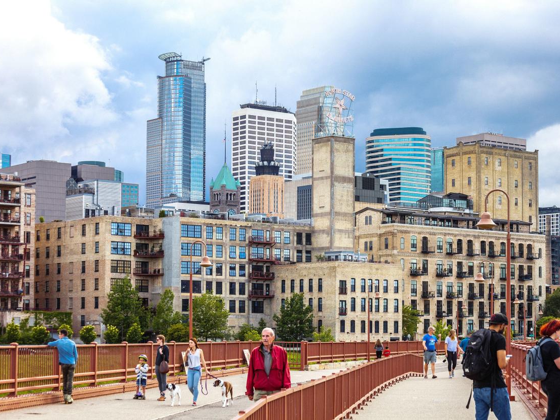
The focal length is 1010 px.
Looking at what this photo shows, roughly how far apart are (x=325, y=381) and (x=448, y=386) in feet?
56.1

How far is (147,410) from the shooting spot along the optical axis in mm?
29193

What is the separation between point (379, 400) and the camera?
31.8 m

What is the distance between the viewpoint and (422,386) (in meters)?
38.8

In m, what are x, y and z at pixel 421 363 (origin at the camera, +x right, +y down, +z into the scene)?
(7.71, 8.41, 54.87)

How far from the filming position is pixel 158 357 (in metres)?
32.6

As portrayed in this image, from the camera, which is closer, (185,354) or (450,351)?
(185,354)

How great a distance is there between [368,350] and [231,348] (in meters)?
15.7

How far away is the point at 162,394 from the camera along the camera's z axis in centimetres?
3262

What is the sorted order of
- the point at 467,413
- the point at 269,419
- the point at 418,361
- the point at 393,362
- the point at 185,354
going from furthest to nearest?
the point at 418,361
the point at 393,362
the point at 185,354
the point at 467,413
the point at 269,419

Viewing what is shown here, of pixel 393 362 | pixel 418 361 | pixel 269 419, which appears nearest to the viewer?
pixel 269 419

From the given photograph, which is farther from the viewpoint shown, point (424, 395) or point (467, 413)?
point (424, 395)

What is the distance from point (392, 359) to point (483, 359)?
24.0m

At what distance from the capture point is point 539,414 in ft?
86.2

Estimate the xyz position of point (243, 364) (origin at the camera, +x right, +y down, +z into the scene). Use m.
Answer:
(-1.84, 7.84, 51.09)

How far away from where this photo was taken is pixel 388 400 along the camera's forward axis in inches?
1250

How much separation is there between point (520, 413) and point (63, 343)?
13.4 m

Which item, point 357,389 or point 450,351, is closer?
point 357,389

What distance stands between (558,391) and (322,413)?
567 cm

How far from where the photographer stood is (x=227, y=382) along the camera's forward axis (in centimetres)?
3148

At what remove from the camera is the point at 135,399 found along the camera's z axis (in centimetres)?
3272

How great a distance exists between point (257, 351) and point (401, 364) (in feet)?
88.5

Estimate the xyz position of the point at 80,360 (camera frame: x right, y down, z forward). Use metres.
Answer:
(-6.54, 4.94, 33.15)
